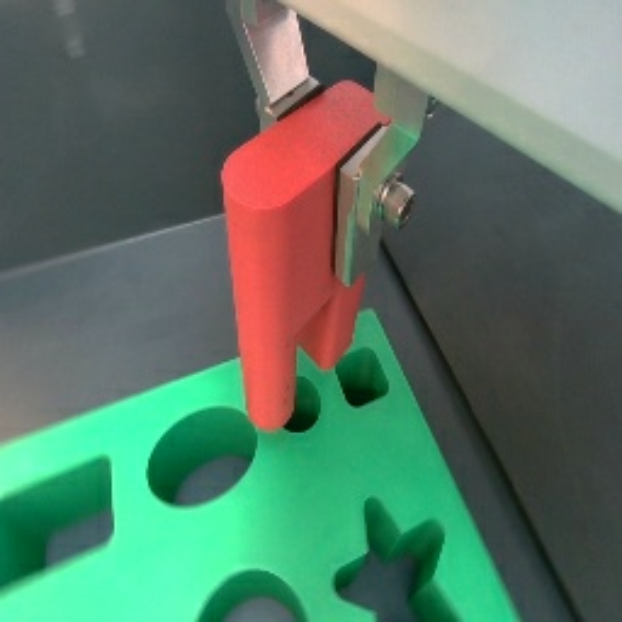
Looking at this photo, is the spot at (81, 438) farther from the camera than the spot at (98, 392)?
A. No
B. Yes
Answer: A.
Looking at this photo, is the spot at (134, 105) farther from the camera than the spot at (61, 552)?
A. No
B. Yes
Answer: B.
Looking at this photo, is the spot at (112, 215) farther from the camera than the spot at (450, 54)?
A. Yes
B. No
Answer: A.
Can you tell how far the spot at (200, 348) is from the camera?
A. 283 mm
B. 445 mm
C. 180 mm
D. 115 mm
Answer: A.
Tell me how far it is between the spot at (98, 392) and the spot at (112, 215).
A. 120 mm
B. 191 mm
Answer: A.
If you measured straight from the spot at (200, 348) to the spot at (450, 54) with a ruler, what would you get?
A. 471 mm
B. 126 mm
C. 65 mm
D. 243 mm
Answer: D.
